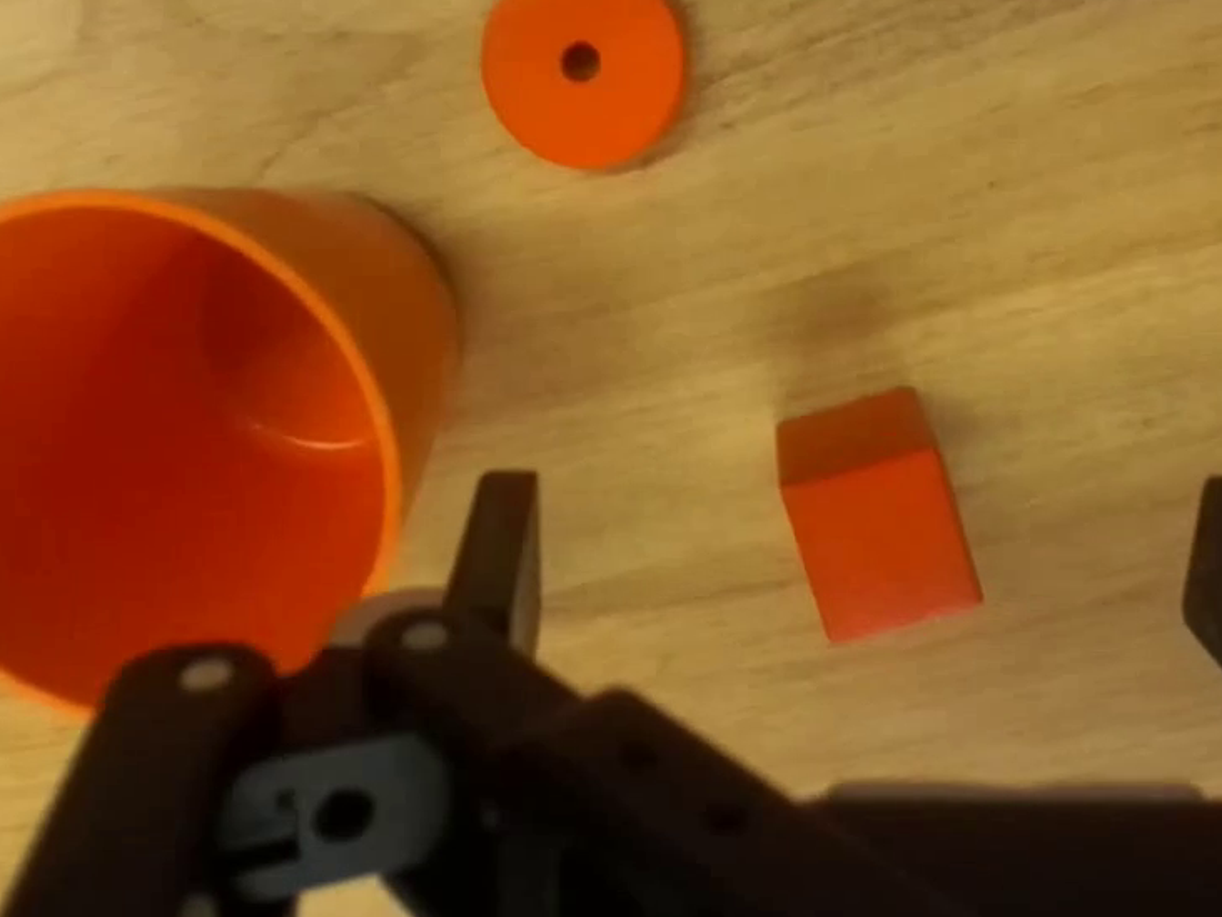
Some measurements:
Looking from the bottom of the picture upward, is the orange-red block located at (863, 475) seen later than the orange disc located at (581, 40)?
no

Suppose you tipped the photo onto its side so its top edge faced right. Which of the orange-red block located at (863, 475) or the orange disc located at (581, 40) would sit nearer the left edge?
the orange-red block

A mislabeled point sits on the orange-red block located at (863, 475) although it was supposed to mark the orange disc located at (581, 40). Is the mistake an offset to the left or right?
right

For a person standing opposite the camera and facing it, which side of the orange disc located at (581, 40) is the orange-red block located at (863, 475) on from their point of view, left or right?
left

